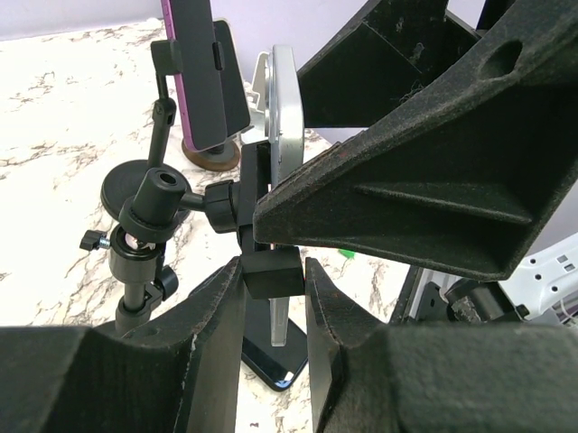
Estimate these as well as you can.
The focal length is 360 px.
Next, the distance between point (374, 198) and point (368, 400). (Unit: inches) 2.8 inches
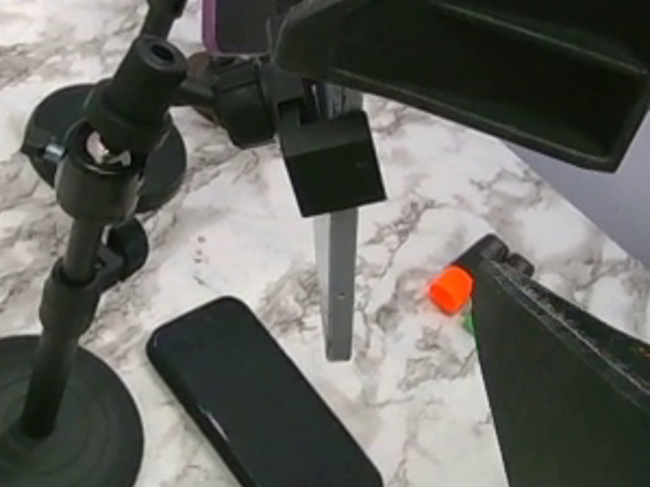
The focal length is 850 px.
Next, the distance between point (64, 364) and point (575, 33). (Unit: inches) 10.5 inches
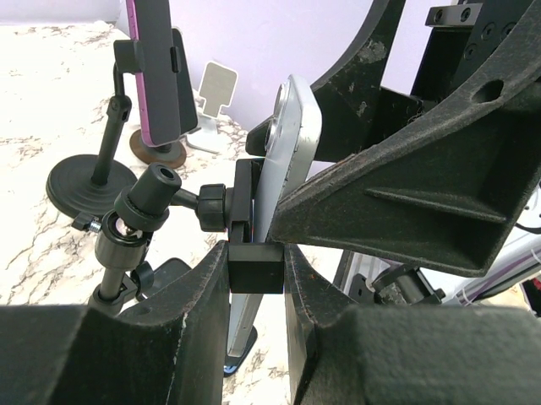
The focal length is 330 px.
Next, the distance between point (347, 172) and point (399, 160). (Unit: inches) 0.7 inches
